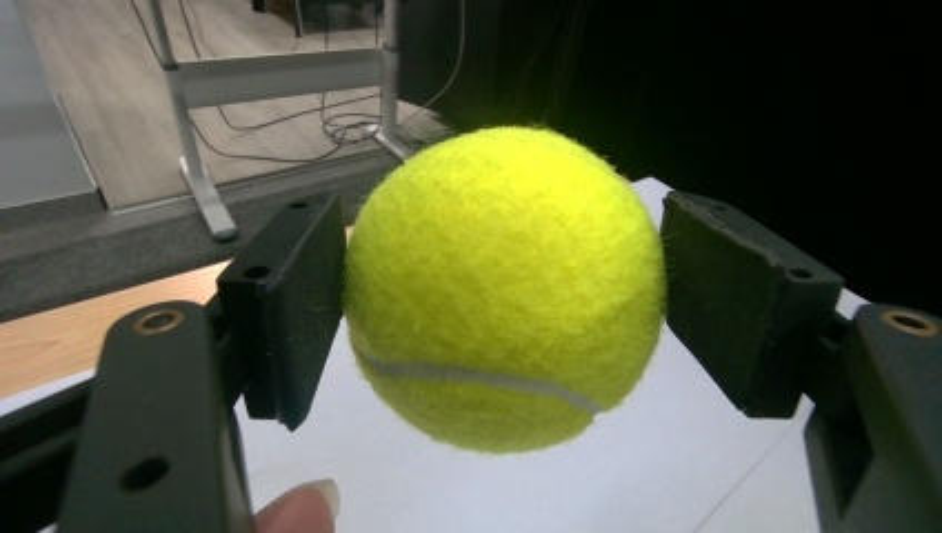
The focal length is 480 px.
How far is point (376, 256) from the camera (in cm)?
7.6
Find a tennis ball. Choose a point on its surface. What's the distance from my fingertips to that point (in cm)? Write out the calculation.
Where the fingertips would meet: at (492, 245), depth ≈ 10.8 cm
Tennis ball: at (505, 287), depth ≈ 6.8 cm
Ahead = object depth - fingertip depth = 6.8 - 10.8 = -4.0 cm
Right of the fingertips ≈ 0.0 cm
Down from the fingertips ≈ 0.8 cm
Straight-line distance = √(ahead² + right² + down²) = √((-4.0)² + 0.0² + 0.8²) = 4.1 cm
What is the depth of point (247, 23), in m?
3.402
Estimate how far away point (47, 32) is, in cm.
275.6
